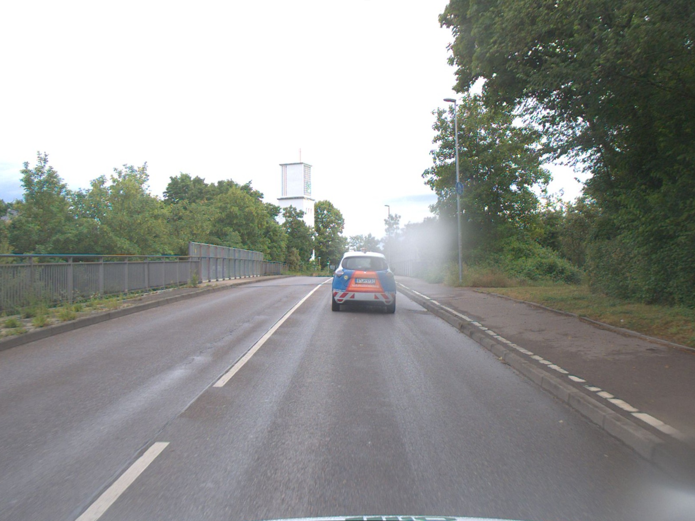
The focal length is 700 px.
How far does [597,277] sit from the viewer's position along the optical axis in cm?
1866

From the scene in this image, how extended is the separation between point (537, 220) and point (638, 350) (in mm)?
32334

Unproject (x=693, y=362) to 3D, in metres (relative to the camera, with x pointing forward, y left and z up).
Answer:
(8.62, -4.30, -1.21)

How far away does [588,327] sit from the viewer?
12799 mm

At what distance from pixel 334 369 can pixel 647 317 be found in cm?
661

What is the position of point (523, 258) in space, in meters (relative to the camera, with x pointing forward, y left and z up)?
(37.49, -9.48, 0.09)

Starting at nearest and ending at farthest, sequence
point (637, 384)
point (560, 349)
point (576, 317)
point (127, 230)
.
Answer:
point (637, 384)
point (560, 349)
point (576, 317)
point (127, 230)

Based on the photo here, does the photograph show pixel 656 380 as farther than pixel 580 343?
No

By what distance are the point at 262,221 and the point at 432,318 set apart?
5108cm

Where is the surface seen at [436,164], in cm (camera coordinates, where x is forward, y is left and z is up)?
(4275, -547, 559)

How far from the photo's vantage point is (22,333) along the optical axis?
37.9 feet

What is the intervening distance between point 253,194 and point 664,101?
217ft

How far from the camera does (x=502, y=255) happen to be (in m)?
35.0

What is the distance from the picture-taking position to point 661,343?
10344mm

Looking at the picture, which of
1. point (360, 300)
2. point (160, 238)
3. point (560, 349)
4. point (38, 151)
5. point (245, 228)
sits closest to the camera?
point (560, 349)

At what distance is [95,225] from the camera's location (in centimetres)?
4634

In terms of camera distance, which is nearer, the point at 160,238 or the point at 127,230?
the point at 127,230

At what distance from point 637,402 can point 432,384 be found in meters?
2.44

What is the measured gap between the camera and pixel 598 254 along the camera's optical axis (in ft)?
59.5

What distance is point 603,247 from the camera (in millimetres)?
18077

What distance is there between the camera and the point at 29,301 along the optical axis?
14.8 meters

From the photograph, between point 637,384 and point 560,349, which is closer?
point 637,384

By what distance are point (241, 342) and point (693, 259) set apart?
856 cm
